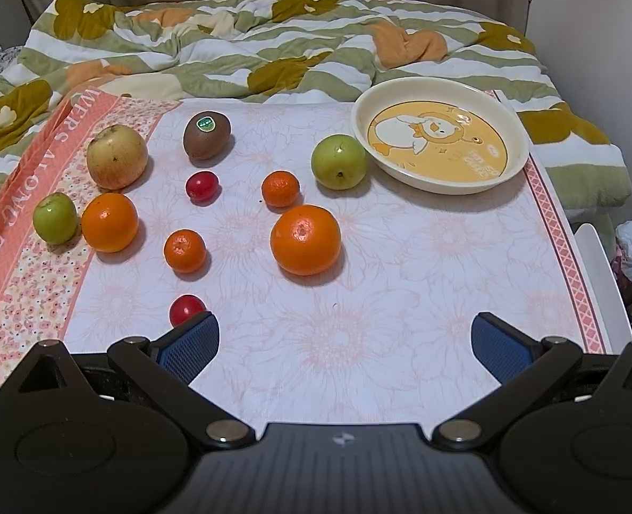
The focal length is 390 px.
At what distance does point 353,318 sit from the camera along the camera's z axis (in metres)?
0.31

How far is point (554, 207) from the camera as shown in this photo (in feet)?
1.17

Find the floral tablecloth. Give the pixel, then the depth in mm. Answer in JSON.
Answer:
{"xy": [390, 299], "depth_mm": 319}

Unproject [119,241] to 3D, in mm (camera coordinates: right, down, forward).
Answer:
(-182, -11, 337)

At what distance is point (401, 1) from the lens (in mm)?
1156

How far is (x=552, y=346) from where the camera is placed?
85 mm

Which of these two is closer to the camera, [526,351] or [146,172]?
[526,351]

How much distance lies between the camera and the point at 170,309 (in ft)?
0.98

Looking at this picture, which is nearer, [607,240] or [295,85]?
[607,240]

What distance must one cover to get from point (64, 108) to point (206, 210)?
0.34 m

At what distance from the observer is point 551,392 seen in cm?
6.7

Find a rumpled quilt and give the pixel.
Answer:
(230, 38)

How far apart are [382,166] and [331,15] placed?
94.5 centimetres

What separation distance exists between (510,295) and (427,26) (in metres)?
1.03

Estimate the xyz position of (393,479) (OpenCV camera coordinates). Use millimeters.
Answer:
(10, 31, 48)

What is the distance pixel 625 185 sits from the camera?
1.733ft

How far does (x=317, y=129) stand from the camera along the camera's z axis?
0.45 meters

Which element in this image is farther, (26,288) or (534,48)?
(534,48)

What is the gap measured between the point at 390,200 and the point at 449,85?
20.1 centimetres
